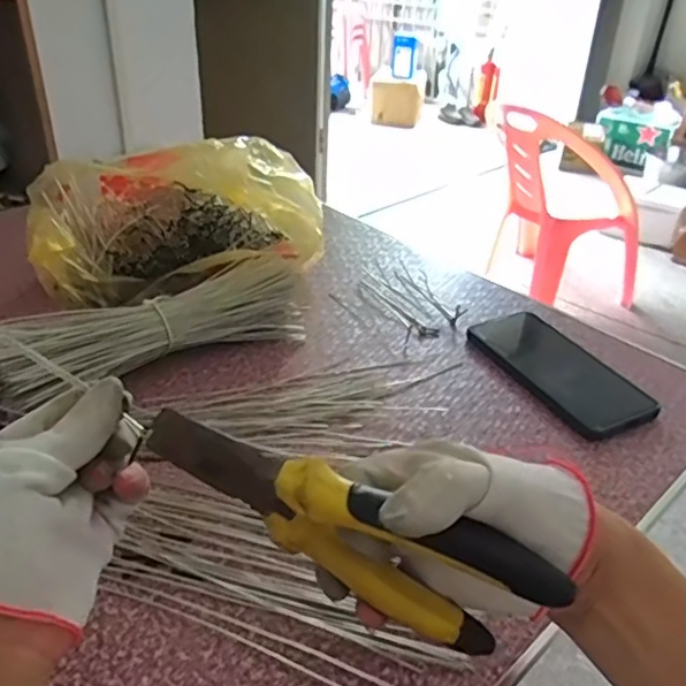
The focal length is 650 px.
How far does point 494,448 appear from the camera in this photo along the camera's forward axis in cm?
48.9

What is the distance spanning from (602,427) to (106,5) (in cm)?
136.6

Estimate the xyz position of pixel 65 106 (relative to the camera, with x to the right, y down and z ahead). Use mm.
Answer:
(-598, -509, 1401)

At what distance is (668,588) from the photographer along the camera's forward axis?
0.300 m

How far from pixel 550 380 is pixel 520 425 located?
0.060 metres

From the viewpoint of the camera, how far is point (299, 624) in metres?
0.358

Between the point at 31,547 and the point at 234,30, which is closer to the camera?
the point at 31,547

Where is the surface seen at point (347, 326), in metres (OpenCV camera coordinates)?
(0.004, -0.016, 0.619)

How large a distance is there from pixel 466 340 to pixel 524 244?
1.591 metres

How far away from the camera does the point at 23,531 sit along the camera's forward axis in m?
0.256

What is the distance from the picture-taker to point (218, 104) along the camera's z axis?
2276mm

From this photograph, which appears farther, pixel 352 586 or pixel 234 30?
pixel 234 30

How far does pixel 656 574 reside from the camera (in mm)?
301

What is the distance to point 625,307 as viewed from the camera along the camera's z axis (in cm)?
195.7

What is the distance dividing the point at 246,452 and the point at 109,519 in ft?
0.276

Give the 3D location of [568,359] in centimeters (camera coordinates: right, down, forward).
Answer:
(19.8, 1.5, 57.3)

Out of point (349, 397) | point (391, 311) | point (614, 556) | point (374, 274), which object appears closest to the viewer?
point (614, 556)

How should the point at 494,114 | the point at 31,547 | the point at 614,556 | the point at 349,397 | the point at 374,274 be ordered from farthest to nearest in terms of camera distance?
the point at 494,114, the point at 374,274, the point at 349,397, the point at 614,556, the point at 31,547

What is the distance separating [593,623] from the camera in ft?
1.013

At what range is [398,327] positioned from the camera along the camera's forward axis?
61.5 cm

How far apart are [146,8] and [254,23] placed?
710 mm

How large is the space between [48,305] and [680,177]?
92.94 inches

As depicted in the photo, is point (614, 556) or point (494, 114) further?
point (494, 114)
